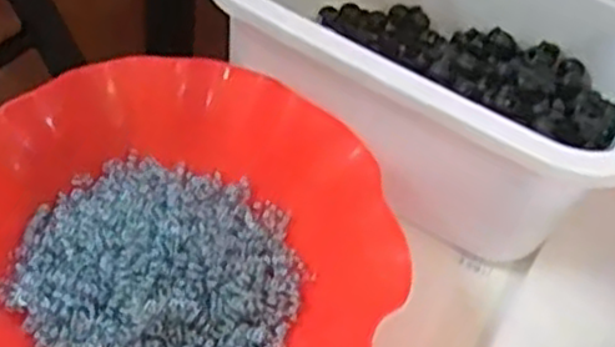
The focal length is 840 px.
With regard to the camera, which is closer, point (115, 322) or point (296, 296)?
point (115, 322)

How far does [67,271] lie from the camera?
41.0cm

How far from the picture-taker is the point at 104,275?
0.409m

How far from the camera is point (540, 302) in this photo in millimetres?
478

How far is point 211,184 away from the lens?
0.478 metres

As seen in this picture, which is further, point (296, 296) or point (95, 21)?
point (95, 21)

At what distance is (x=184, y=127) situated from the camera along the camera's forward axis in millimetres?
483

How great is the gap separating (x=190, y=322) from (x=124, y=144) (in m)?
0.120

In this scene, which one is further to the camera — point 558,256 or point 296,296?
point 558,256

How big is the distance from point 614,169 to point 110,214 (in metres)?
0.249

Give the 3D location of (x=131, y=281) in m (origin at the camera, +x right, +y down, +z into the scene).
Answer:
(-0.089, 0.054, 0.413)

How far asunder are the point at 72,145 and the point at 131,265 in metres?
0.096

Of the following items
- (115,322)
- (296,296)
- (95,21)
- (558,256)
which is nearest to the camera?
(115,322)

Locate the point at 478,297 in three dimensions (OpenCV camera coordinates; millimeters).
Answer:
(96, 70, 485)

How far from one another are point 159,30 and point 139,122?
0.223 m

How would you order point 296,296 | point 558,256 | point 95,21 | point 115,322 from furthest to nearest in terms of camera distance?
point 95,21 → point 558,256 → point 296,296 → point 115,322

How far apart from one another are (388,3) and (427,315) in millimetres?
243

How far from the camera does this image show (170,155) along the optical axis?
1.597 ft

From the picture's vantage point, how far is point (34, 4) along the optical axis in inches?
23.99

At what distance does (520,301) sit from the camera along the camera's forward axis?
18.83 inches

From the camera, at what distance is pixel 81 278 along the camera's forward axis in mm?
407

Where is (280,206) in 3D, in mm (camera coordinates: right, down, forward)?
(-16, 19, 482)
